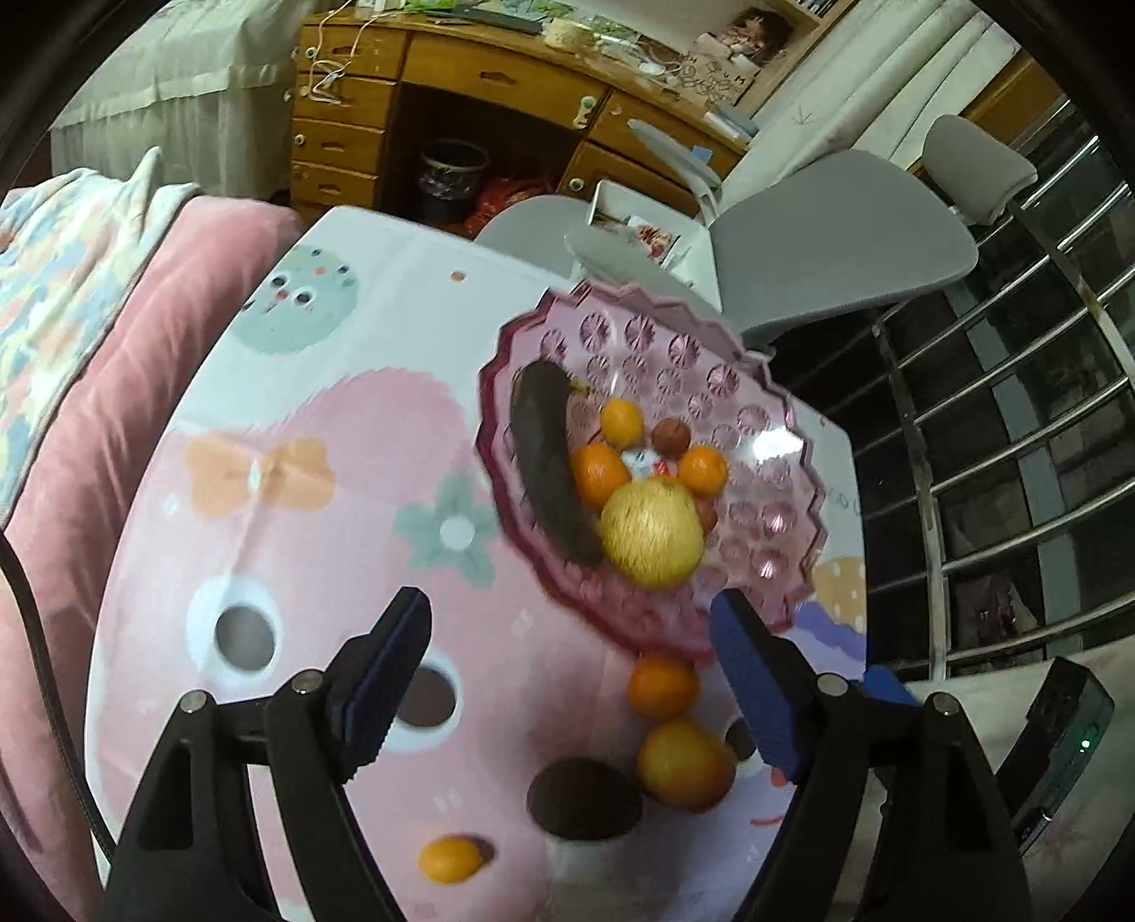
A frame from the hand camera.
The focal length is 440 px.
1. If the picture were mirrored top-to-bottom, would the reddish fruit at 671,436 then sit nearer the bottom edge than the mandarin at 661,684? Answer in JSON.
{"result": "yes"}
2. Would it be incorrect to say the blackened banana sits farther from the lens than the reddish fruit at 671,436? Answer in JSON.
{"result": "yes"}
